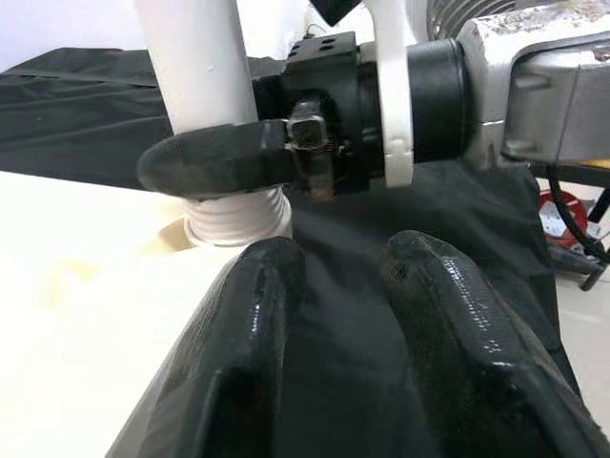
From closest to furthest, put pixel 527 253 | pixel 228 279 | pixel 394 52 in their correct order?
pixel 228 279
pixel 394 52
pixel 527 253

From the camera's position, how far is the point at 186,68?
0.128m

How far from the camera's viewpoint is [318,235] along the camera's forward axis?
0.232m

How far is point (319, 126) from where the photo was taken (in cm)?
12.1

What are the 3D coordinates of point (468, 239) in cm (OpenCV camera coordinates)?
(9.9, 0.6, 23.5)

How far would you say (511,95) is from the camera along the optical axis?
0.121 meters

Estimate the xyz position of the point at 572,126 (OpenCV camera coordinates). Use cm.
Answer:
(8.3, -3.2, 11.9)

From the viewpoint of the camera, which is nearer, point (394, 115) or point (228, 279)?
point (228, 279)

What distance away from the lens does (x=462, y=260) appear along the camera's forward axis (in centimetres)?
7.4

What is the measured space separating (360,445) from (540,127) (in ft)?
0.421

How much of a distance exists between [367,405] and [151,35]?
6.21 inches

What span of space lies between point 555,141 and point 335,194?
0.075 meters

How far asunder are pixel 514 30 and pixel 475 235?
0.141 metres

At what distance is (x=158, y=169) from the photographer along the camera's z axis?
0.136 m

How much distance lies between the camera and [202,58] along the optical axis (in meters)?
0.127

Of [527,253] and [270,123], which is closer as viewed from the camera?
[270,123]

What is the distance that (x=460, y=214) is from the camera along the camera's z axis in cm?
25.0

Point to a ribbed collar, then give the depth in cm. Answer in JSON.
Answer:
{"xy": [233, 215], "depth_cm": 15.5}
